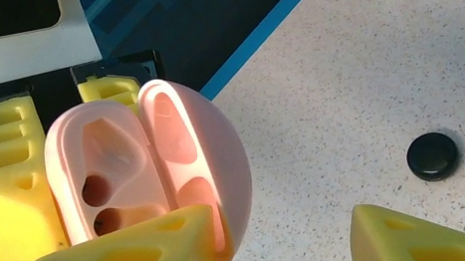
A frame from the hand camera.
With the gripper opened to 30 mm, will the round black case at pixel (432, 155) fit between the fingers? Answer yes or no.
No

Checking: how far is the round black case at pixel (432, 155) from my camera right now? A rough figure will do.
The round black case at pixel (432, 155) sits 0.37 m from the camera.

